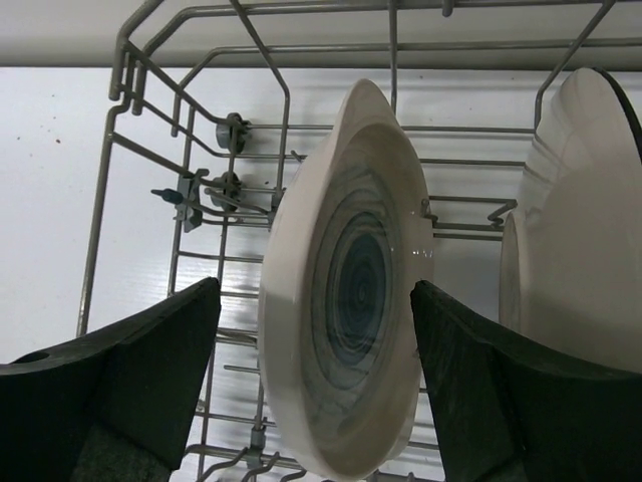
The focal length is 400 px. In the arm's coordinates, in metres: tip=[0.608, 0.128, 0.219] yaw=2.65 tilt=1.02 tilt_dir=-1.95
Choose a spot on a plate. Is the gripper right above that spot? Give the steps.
Plate: pixel (348, 253)
Spot straight below the gripper: (314, 288)
Error right in the image ≈ 0.008 m
Error up in the image ≈ 0.018 m
Image right, in the arm's axes = (cos(yaw), sin(yaw)) = (cos(2.65), sin(2.65)) = (-0.882, 0.472)
Image up, in the arm's axes = (-sin(yaw), cos(yaw)) = (-0.472, -0.882)
Move = error right × image right + error up × image up = 0.008 × (-0.882, 0.472) + 0.018 × (-0.472, -0.882) = (-0.016, -0.012) m
Goal = tip + move = (0.608, 0.128) + (-0.016, -0.012) = (0.592, 0.116) m
Length of the move = √((-0.016)² + (-0.012)²) = 0.02000 m
Lined up (within 0.02 m)? 0.02000 ≥ 0.02, so no
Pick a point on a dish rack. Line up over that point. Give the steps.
Dish rack: pixel (134, 64)
Spot straight below the gripper: (314, 288)
Error right in the image ≈ -0.116 m
Error up in the image ≈ 0.127 m
Image right, in the arm's axes = (cos(yaw), sin(yaw)) = (cos(2.65), sin(2.65)) = (-0.882, 0.472)
Image up, in the arm's axes = (-sin(yaw), cos(yaw)) = (-0.472, -0.882)
Move = error right × image right + error up × image up = -0.116 × (-0.882, 0.472) + 0.127 × (-0.472, -0.882) = (0.042, -0.167) m
Goal = tip + move = (0.608, 0.128) + (0.042, -0.167) = (0.650, -0.039) m
Length of the move = √(0.042² + (-0.167)²) = 0.172 m
Lined up to begin with (within 0.02 m)? 0.172 ≥ 0.02, so no
